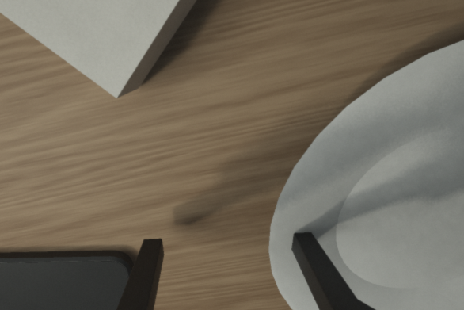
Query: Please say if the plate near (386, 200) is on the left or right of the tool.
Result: Right
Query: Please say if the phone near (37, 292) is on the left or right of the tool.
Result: Left
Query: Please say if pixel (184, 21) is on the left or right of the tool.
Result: Left
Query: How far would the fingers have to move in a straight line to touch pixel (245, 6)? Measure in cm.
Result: Approx. 10.8 cm
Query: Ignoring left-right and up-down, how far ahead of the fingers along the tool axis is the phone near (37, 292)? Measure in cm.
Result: Approx. 1.0 cm
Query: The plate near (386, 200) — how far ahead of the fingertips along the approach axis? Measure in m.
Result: Approx. 0.008 m
